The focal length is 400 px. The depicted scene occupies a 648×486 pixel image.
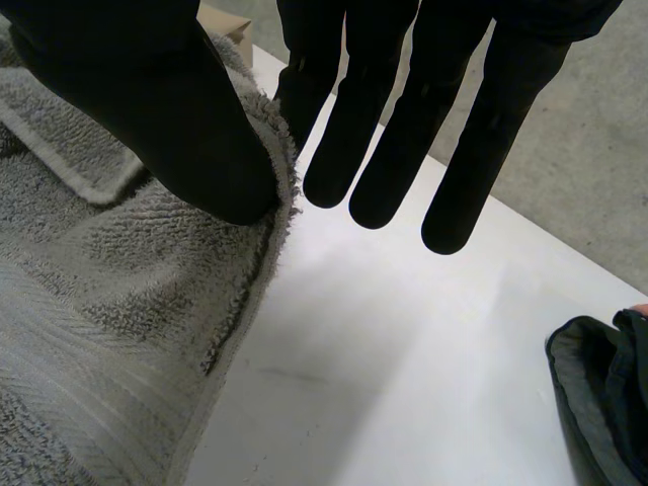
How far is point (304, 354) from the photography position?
24.2cm

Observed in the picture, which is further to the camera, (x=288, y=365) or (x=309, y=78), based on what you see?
(x=288, y=365)

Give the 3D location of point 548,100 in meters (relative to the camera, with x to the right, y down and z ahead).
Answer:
(0.313, -0.191, 0.544)

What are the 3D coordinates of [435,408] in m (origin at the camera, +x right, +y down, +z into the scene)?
(0.072, 0.106, 0.249)

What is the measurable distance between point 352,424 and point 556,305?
0.995 feet

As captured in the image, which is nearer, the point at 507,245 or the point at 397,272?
the point at 397,272

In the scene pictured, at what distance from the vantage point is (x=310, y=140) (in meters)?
0.499

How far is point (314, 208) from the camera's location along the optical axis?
14.82 inches

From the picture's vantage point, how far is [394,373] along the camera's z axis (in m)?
0.258

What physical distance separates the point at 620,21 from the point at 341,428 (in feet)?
1.876

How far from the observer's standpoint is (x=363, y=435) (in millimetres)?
215

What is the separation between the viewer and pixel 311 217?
36.4 centimetres

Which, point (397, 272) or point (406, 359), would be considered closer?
point (406, 359)

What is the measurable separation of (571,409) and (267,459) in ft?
0.729

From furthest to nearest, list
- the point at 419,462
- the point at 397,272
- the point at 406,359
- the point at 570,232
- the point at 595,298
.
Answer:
the point at 570,232 → the point at 595,298 → the point at 397,272 → the point at 406,359 → the point at 419,462

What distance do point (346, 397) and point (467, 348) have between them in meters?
0.122

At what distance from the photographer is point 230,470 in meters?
0.175

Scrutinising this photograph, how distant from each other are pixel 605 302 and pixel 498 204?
19.7 cm

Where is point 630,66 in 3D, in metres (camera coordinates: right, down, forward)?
(0.381, -0.213, 0.486)

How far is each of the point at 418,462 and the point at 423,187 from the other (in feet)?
1.211

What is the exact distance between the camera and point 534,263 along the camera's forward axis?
0.478 metres

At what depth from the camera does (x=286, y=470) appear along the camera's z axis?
0.606 feet

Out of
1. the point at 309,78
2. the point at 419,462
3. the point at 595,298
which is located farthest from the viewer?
the point at 595,298
